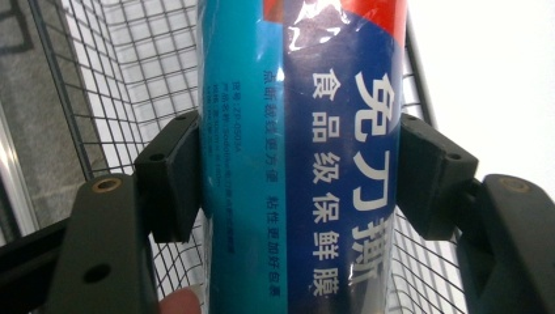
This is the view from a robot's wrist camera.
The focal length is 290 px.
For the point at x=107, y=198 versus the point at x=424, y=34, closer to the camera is the point at x=107, y=198.
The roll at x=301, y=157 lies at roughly 0.071 m from the camera.
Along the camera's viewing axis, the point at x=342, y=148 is 0.072 m out.
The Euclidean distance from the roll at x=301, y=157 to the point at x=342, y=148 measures 0.011 m.
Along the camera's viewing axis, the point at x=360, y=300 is 0.078 m out.
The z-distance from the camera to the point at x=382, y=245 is 0.082 m.
